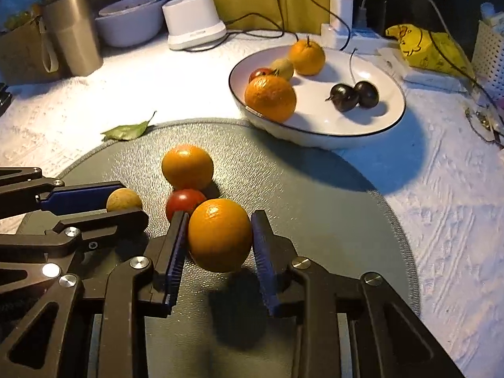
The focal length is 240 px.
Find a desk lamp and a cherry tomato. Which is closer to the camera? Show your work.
Desk lamp: at (192, 18), depth ≈ 37.1 cm
Cherry tomato: at (185, 200), depth ≈ 13.9 cm
Depths: 13.9 < 37.1
Answer: cherry tomato
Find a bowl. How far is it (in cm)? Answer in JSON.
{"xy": [131, 21], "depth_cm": 35.4}
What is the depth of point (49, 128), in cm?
26.5
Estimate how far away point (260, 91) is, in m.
0.181
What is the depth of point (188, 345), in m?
0.101
